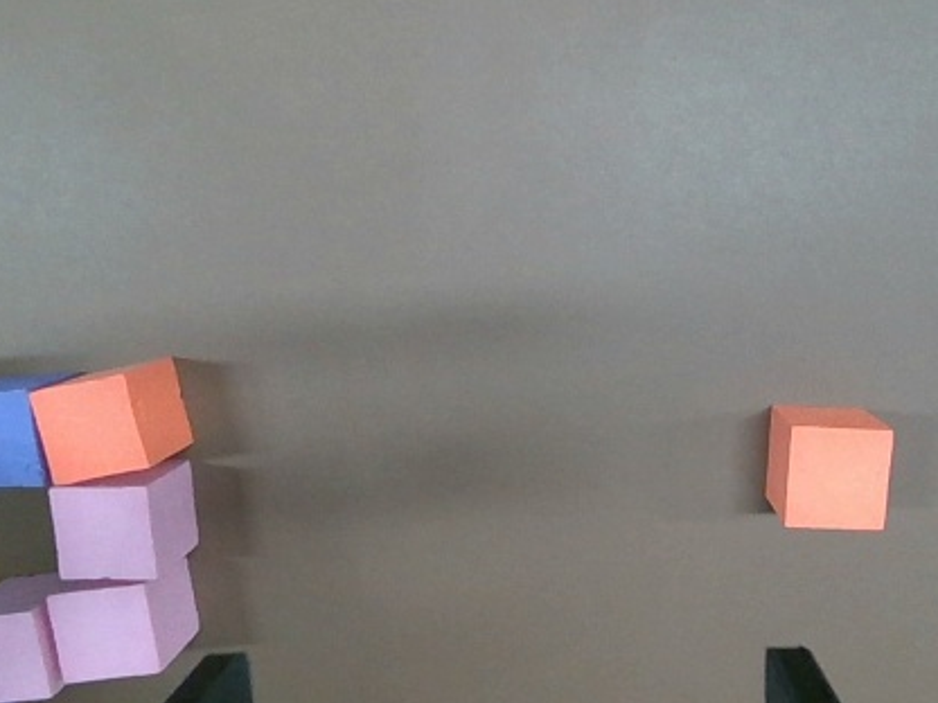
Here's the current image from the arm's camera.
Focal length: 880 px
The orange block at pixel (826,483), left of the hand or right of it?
right
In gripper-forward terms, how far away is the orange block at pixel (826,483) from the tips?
around 34.0 centimeters
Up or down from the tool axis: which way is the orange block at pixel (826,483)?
down
